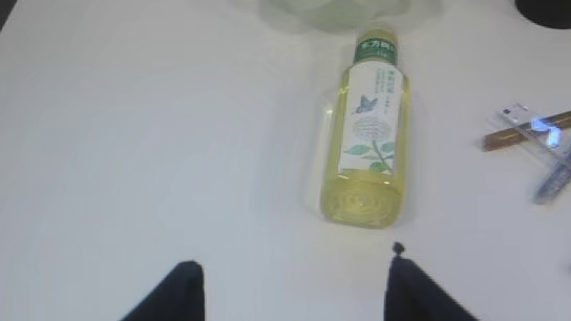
State the distance between the gripper fingertips and the bottle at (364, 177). Use millimeters. No need to be exact. Just the number.
Answer:
247
